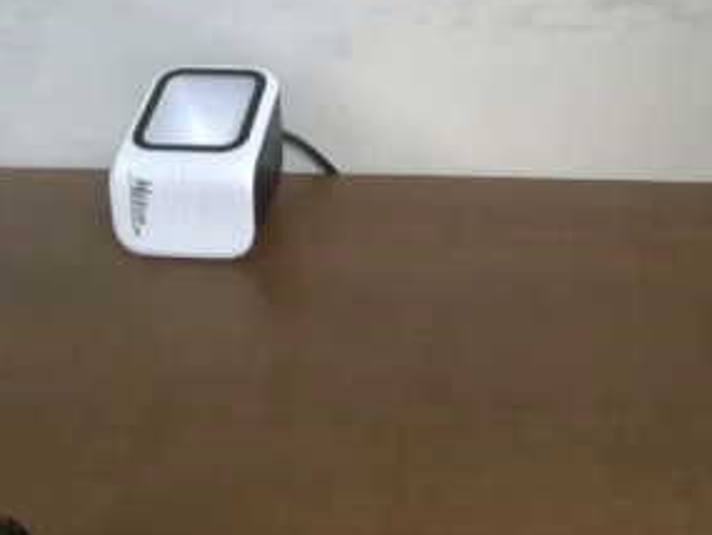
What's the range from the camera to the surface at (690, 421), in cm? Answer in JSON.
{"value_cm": 37}
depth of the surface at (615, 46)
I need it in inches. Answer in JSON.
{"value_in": 23}
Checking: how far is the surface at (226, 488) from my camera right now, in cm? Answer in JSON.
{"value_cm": 34}
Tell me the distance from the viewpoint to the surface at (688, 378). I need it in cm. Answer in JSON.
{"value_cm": 39}
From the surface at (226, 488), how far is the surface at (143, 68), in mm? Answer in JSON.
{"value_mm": 383}
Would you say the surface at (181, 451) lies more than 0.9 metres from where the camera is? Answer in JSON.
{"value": false}
